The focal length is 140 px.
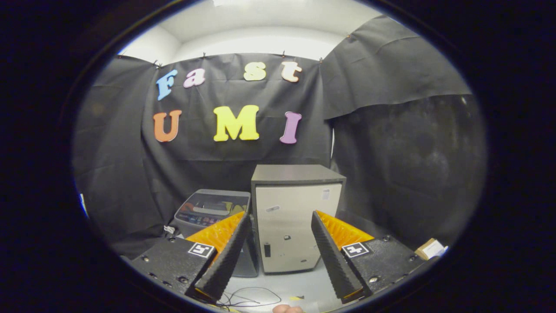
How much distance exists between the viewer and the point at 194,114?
30.80 inches

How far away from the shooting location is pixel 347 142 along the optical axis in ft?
2.893

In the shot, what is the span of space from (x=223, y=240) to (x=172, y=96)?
1.168m

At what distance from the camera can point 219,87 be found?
0.783 meters

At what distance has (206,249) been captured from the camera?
2.45 inches

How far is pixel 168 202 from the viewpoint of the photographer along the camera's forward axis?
2.677 feet

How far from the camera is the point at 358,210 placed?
0.797 meters

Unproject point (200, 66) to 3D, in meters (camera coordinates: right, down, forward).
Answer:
(-0.634, -0.815, 0.699)

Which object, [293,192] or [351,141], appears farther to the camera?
[351,141]

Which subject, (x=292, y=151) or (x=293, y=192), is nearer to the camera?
(x=293, y=192)

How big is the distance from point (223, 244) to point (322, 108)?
109.9cm

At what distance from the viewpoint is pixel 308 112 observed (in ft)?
3.172

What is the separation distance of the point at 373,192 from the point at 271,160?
708 millimetres

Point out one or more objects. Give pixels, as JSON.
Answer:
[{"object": "beige cabinet", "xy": [291, 230]}, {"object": "small cardboard box", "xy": [430, 248]}, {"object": "grey tub", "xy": [191, 219]}]

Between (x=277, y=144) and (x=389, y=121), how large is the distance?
2.344 feet

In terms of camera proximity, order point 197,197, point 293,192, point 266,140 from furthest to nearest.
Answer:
point 266,140, point 197,197, point 293,192

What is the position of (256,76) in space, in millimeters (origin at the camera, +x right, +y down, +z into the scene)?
(-181, -673, 834)

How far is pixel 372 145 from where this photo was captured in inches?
26.38
